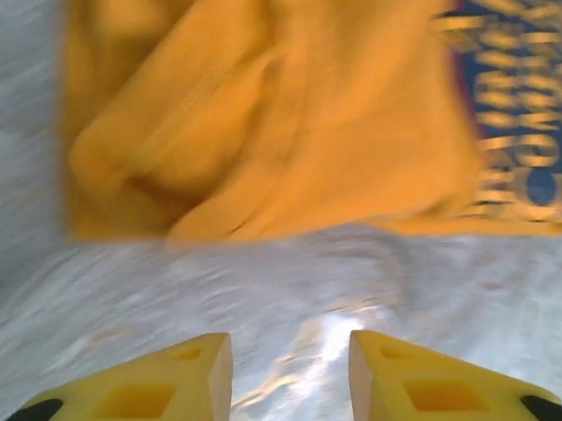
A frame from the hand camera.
Input: Any t-shirt in view?
Output: yes
Input: What distance is the spot at column 271, row 17 from the camera at? (Unit: inches) Reply in plain English.
Output: About 6.2 inches.
Input: Give me the range from the camera to the spot at column 180, row 153. (Unit: inches) Reply in plain English.
Output: Approximately 5.7 inches.
Input: Point to the graphic.
Output: column 525, row 115
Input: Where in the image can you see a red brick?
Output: I don't see the red brick anywhere in the frame.
